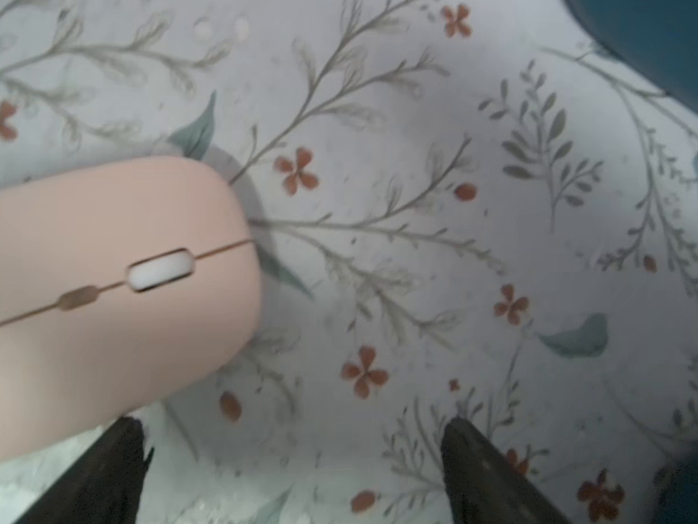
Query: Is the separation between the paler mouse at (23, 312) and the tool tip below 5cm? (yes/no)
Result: no
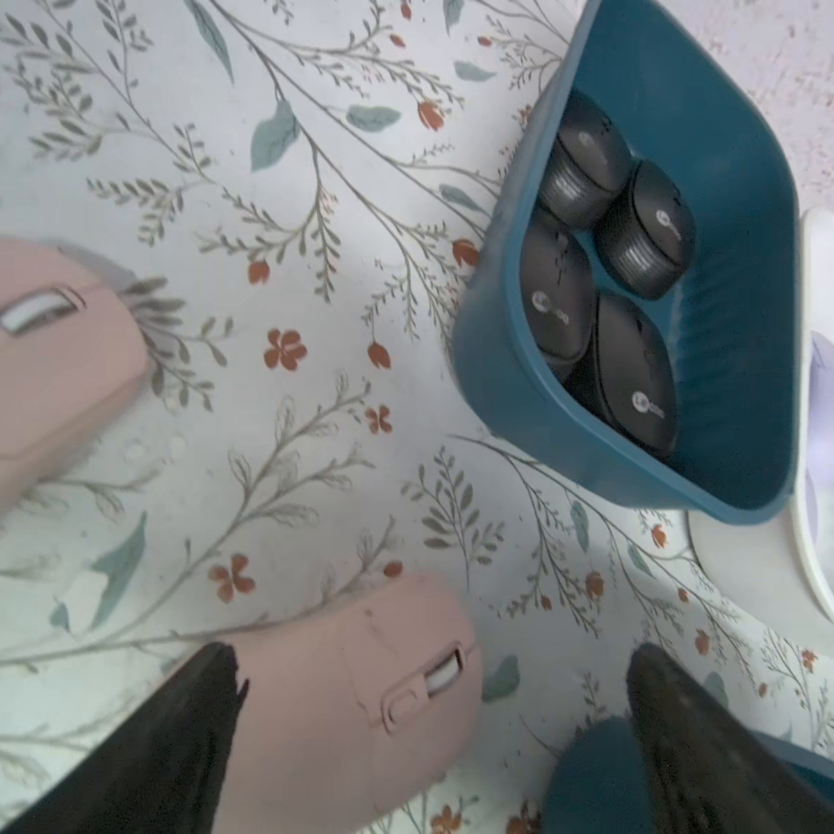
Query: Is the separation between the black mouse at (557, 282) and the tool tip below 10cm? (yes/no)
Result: no
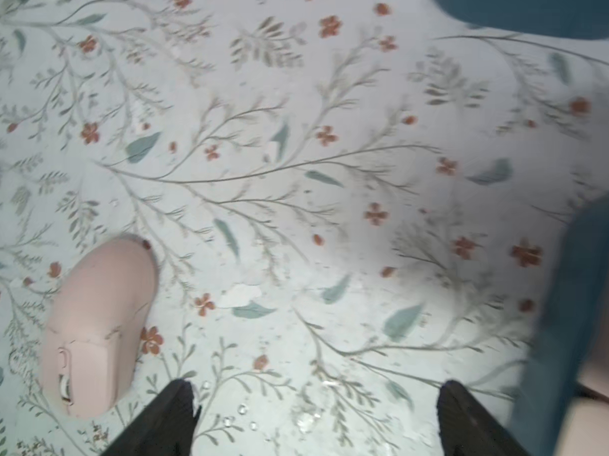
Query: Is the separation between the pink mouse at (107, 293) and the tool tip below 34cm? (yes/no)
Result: yes
